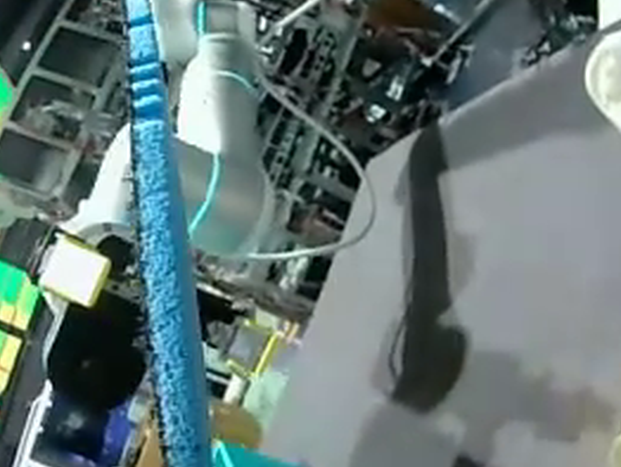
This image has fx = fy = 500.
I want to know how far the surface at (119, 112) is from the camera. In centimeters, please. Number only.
235.0
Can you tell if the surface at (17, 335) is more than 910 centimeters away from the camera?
no
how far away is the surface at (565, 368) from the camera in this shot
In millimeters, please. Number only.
357
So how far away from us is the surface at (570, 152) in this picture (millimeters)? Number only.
461
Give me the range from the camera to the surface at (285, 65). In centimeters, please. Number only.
275.7
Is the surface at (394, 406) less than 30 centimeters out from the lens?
no
